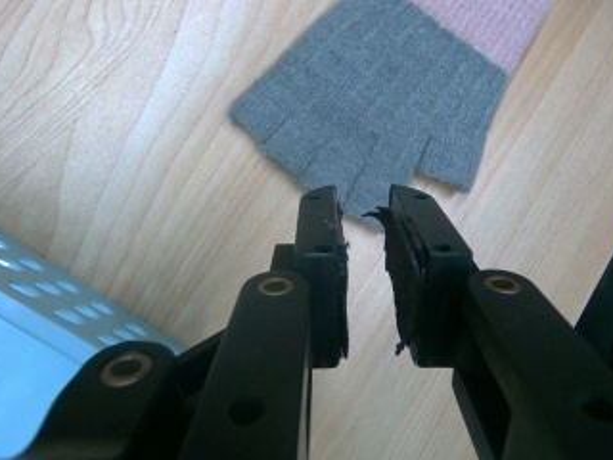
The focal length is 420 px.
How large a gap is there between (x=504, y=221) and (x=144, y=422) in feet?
0.66

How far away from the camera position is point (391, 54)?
20.5 cm

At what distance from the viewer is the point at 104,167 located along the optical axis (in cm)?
18.7

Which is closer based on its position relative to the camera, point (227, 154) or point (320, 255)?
point (320, 255)

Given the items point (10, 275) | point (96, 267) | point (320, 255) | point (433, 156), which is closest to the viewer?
point (320, 255)

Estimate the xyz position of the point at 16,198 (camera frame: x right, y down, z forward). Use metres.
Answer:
(-0.122, -0.013, 0.182)

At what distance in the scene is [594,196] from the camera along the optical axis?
0.22 m

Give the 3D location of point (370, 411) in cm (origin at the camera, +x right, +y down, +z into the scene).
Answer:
(3.1, 8.6, 19.4)

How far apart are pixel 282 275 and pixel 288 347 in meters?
0.02

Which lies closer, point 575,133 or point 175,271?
point 175,271

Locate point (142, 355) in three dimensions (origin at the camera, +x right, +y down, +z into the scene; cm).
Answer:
(-2.5, 1.9, 6.4)

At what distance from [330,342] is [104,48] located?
0.574ft

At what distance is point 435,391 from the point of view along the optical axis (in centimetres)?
19.9

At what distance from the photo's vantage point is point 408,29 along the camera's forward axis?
20.8cm

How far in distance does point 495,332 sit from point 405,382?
148 mm

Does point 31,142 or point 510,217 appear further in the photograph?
point 510,217

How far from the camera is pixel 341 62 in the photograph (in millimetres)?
202

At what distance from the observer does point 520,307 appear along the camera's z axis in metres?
0.07

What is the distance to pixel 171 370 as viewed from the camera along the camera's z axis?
0.06 m

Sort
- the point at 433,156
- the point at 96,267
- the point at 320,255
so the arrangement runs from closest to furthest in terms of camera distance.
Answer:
1. the point at 320,255
2. the point at 96,267
3. the point at 433,156

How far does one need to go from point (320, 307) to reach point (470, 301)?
3.0 centimetres

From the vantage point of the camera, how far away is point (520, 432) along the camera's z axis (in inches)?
2.11
